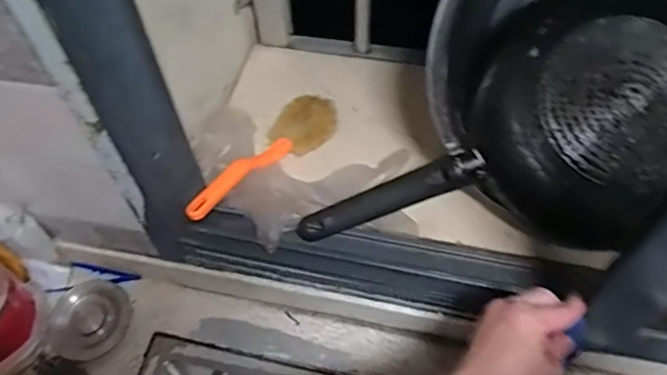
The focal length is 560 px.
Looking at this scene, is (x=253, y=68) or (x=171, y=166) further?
(x=253, y=68)

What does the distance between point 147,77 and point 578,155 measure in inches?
14.78

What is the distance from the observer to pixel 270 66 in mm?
739

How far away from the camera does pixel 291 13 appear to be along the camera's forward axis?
748 millimetres

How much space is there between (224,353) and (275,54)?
1.282 ft

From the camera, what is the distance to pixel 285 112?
66.7 cm

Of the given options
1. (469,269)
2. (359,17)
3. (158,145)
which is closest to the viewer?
(158,145)

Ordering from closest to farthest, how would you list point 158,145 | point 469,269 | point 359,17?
point 158,145, point 469,269, point 359,17

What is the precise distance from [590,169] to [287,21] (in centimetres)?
43.3

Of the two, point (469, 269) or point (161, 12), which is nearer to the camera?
point (161, 12)

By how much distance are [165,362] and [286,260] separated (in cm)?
16.6

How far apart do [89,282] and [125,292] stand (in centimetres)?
4.5

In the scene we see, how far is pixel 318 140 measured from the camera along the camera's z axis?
2.142 ft

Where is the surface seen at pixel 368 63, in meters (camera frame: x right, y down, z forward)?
(0.047, -0.168, 0.750)

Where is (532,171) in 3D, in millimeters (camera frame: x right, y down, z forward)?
(177, -15, 509)

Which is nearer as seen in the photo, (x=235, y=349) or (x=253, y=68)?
(x=235, y=349)

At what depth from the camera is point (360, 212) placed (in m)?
0.561

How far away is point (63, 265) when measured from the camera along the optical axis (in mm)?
608

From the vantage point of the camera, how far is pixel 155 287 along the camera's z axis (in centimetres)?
60.3

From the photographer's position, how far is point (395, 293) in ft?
1.808

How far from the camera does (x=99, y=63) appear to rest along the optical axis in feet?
1.293

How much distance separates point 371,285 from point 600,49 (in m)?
0.301

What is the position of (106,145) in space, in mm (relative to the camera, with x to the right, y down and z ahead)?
(-172, -32, 411)
